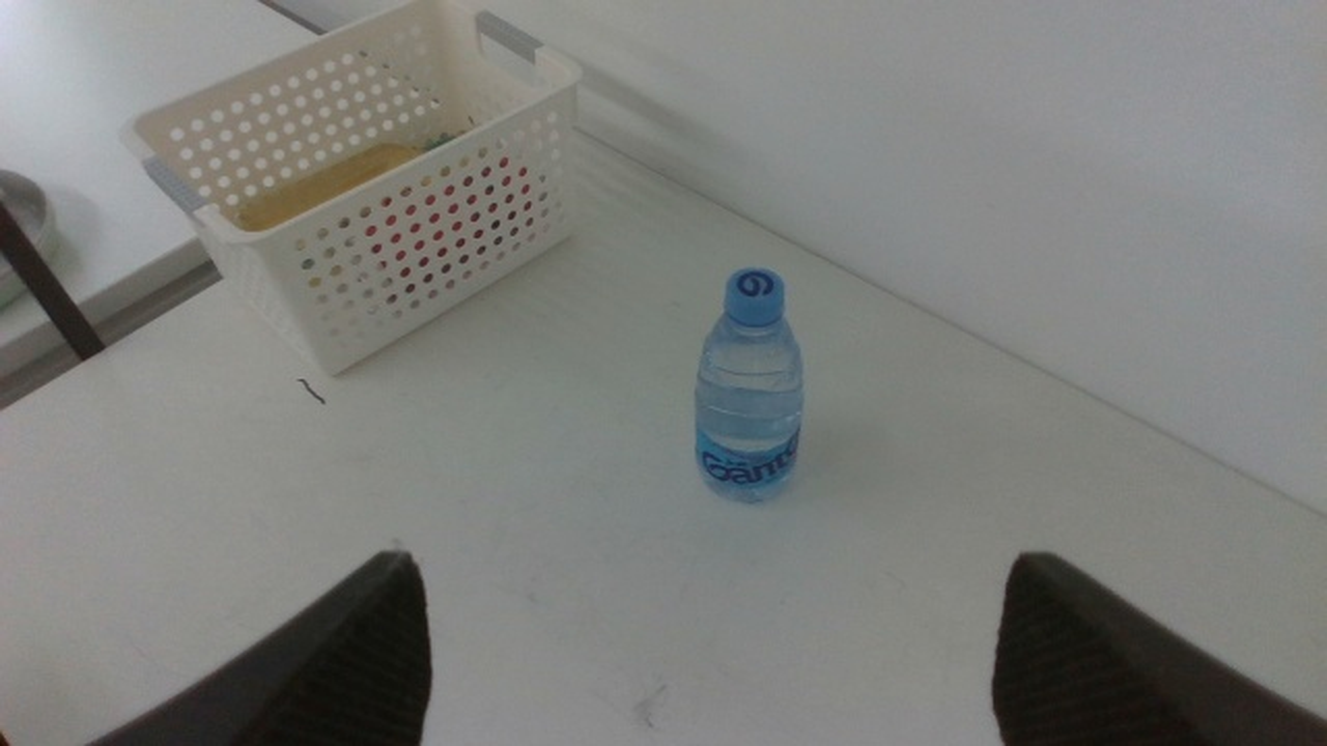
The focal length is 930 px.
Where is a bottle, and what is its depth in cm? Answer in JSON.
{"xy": [749, 376], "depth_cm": 50.6}
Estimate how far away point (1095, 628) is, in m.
0.094
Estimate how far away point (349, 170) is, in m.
0.755
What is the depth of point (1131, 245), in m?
0.567
